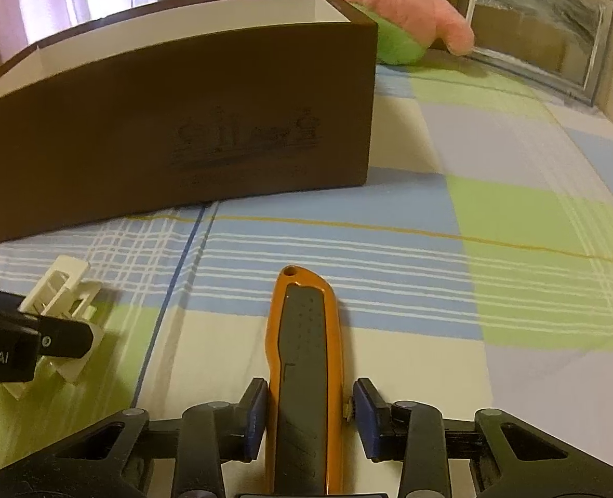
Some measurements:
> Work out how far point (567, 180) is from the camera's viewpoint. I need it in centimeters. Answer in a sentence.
Relative to the camera, point (567, 180) sits at a depth of 28.6 cm.
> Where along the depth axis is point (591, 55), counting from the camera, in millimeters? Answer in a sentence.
The z-distance from the camera to point (591, 55) is 369 mm.
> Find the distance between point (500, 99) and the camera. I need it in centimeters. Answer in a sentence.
Point (500, 99) is at a depth of 39.9 cm.
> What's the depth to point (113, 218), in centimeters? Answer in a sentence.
Along the camera's viewing axis, point (113, 218) is 26.6 cm out.
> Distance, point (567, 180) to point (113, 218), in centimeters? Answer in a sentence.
The Euclidean distance from point (567, 180) to point (113, 218) measures 37.7 cm.
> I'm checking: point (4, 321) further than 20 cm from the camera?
no
